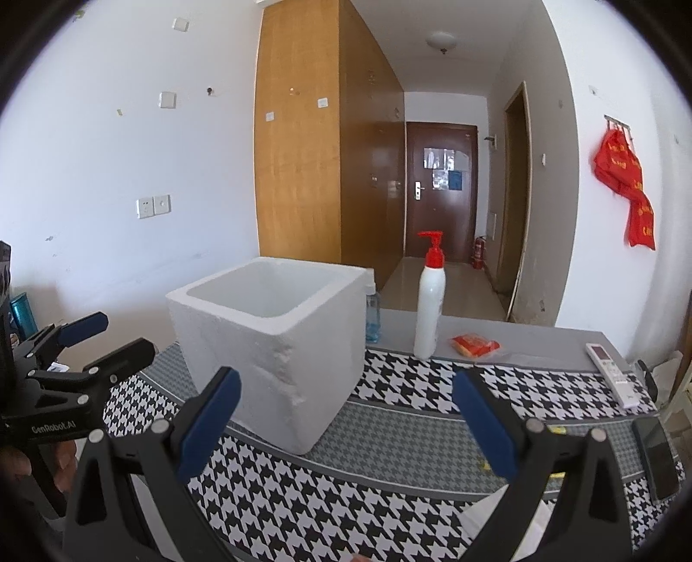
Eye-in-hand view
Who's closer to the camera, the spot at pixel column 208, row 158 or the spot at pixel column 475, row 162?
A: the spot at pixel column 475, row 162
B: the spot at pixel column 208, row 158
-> B
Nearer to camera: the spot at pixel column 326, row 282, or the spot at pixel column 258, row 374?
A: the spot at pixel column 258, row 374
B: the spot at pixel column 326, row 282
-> A
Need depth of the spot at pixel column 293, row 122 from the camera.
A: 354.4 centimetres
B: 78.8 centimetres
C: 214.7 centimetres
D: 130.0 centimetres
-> D
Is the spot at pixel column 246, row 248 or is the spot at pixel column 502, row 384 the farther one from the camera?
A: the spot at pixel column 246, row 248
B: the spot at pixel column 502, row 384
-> A
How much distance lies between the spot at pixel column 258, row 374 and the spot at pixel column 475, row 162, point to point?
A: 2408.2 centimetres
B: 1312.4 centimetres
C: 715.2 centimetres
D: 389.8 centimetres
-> D
